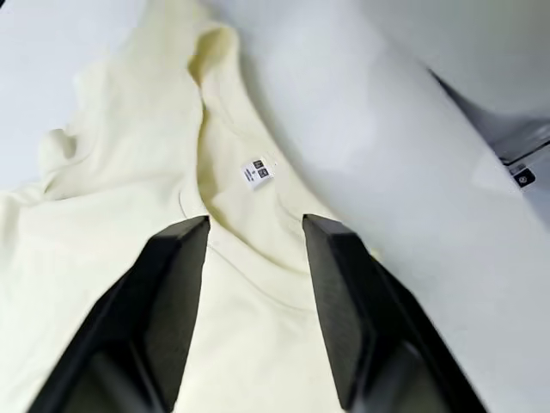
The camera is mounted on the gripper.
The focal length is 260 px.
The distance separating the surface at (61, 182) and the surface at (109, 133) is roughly 2.7 inches.
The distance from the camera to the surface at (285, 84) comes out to 6.5 inches.
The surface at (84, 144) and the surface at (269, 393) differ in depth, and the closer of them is the surface at (269, 393).
